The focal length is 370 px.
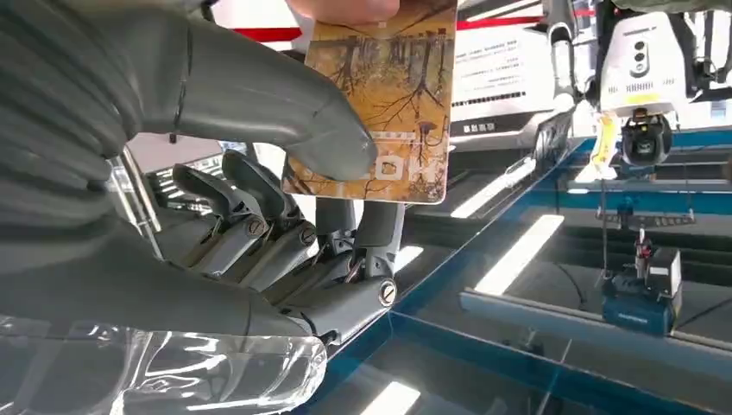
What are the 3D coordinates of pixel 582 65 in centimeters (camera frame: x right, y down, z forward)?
(93.9, -63.3, 161.1)

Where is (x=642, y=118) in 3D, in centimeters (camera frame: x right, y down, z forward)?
(117.1, -39.0, 156.9)

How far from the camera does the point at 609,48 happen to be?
56.94 inches

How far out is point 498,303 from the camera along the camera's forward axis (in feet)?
7.430

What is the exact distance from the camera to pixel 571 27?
1.586 m

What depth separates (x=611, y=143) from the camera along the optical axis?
1571mm

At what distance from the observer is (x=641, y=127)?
1.592 meters

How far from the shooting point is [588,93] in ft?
5.285

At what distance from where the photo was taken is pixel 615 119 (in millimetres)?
1548

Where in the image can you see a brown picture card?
(392, 96)

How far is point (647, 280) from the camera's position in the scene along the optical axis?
166.1cm
